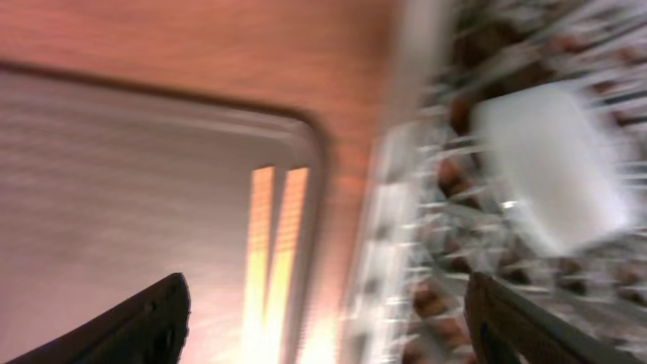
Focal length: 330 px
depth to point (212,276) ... 11.4 in
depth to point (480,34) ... 11.0 in
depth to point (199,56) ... 11.3 in
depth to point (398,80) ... 10.0 in
